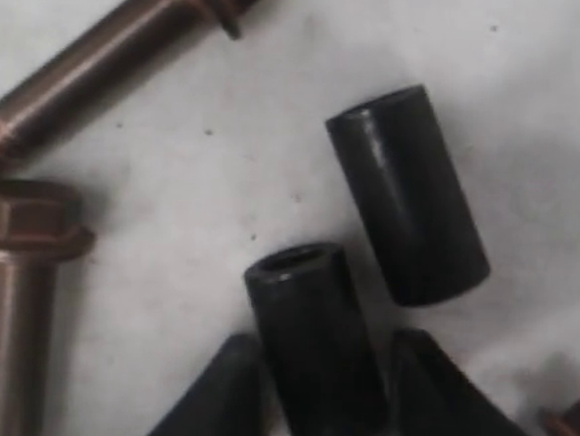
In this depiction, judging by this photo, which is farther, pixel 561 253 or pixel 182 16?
pixel 561 253

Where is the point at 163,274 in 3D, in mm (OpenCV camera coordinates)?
(-22, 10, 118)

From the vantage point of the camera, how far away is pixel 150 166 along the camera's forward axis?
0.114 m

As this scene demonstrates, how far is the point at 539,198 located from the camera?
122mm

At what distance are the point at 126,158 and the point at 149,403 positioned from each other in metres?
0.044

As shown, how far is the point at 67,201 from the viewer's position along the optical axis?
106 millimetres

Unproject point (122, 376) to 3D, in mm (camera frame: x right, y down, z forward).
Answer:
(-30, 28, 121)

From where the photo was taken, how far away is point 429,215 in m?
0.104

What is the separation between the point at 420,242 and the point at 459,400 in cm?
2.6

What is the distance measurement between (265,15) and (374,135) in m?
0.030

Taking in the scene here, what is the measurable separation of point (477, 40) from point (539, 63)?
0.012 m

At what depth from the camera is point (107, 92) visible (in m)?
0.106

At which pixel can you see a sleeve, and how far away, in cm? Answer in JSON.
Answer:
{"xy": [309, 363], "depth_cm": 10.5}

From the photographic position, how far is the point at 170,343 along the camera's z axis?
121 mm

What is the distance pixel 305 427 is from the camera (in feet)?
0.354

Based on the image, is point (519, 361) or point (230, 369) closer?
point (230, 369)

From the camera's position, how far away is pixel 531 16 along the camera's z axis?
0.381 feet
